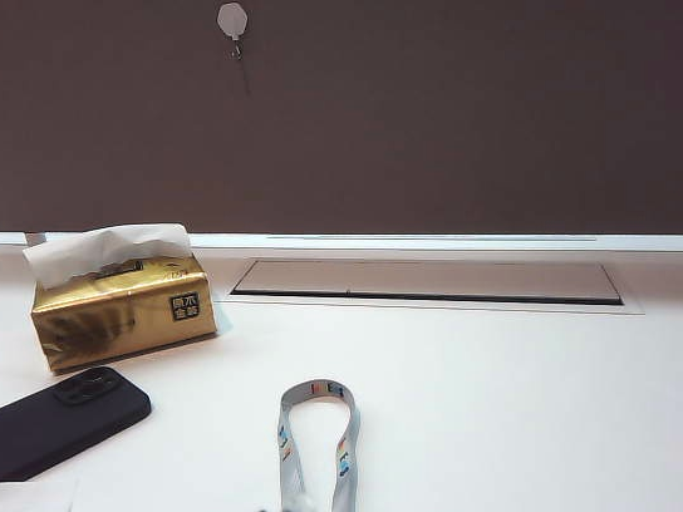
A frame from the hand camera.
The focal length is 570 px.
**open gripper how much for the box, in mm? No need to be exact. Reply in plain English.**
72 mm, roughly.

